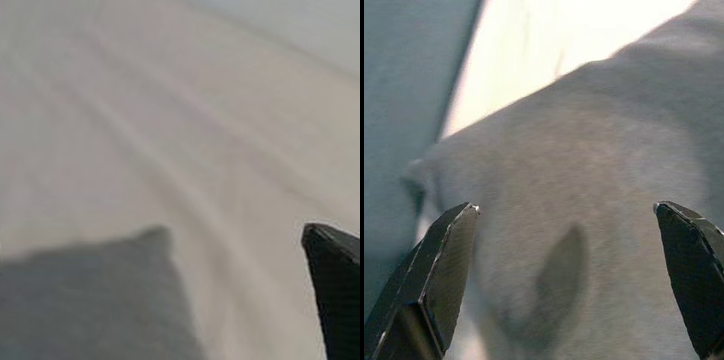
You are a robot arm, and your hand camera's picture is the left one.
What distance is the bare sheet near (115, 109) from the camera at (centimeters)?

60.9cm

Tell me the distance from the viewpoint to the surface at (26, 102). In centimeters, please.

55.9cm

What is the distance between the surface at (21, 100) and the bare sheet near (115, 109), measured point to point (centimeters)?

9.7cm

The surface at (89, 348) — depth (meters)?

0.329m

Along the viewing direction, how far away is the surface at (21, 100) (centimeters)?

56.0cm

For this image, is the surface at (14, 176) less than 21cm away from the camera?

no

